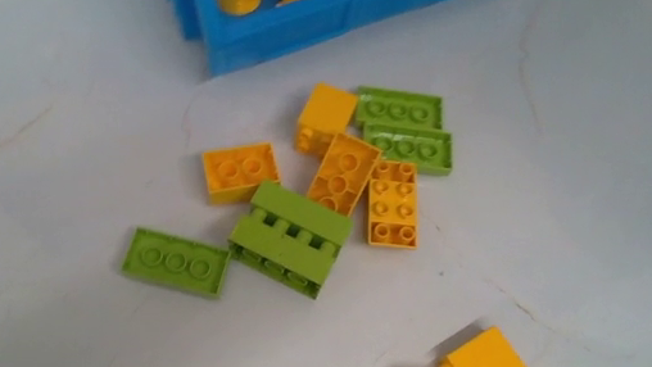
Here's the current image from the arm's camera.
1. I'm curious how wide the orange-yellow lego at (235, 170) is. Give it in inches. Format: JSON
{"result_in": 1.9}
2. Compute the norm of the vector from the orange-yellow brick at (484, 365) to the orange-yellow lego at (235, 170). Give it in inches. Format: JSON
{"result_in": 7.7}
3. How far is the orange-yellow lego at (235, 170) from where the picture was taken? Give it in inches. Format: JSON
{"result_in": 13.3}
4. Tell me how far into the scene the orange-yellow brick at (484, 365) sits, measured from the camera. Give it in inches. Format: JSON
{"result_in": 11.7}
